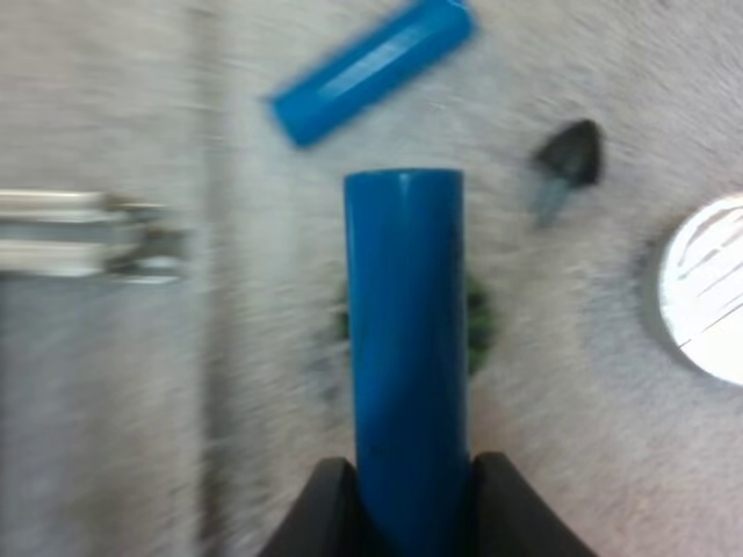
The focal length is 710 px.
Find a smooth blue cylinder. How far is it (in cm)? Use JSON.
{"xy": [403, 214], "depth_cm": 8.4}
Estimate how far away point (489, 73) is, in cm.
21.1
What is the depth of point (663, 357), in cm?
20.6
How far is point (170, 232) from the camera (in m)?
0.218
